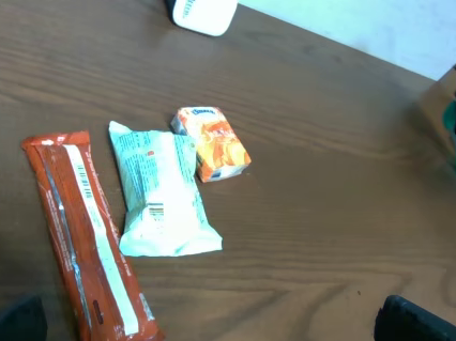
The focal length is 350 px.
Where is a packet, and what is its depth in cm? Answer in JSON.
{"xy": [169, 231], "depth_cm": 24.9}
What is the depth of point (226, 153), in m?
0.322
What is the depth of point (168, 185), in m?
0.261
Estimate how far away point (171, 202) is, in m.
0.255
